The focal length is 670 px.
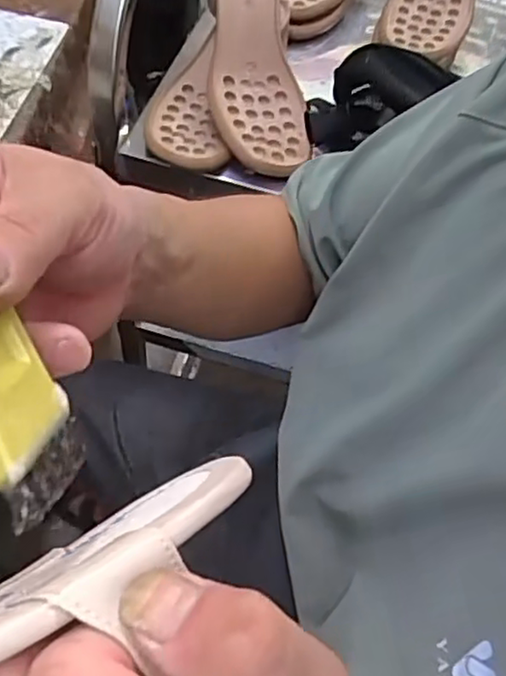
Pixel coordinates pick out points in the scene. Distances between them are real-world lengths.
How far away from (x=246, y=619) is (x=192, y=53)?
647 millimetres

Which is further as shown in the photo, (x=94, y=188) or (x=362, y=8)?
(x=362, y=8)

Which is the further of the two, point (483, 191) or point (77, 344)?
point (483, 191)

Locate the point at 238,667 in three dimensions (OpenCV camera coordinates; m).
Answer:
(-0.003, 0.067, 0.136)

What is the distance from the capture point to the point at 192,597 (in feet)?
0.494

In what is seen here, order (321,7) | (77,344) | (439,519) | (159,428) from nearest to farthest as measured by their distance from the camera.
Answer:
(77,344)
(439,519)
(159,428)
(321,7)

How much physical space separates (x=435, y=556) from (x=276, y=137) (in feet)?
1.409

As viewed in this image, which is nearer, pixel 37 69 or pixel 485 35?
pixel 37 69

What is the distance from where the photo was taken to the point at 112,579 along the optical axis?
152 mm

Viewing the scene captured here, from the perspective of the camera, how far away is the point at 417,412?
12.23 inches

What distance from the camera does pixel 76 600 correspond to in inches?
5.70

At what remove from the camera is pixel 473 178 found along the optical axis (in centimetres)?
30.8

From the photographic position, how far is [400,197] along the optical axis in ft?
1.132

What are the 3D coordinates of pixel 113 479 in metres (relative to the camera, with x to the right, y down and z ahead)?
(-0.134, 0.136, 0.645)

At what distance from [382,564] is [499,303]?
0.137 meters

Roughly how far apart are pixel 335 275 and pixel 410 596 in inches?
7.16

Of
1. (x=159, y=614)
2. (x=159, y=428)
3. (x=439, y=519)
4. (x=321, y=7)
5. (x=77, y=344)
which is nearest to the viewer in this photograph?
(x=159, y=614)

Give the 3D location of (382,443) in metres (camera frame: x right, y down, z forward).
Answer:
(0.064, 0.052, 0.329)

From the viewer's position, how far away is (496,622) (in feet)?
0.836

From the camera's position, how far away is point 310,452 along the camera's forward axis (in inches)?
14.93

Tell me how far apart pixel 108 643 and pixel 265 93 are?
1.859ft

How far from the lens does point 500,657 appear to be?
0.820 ft
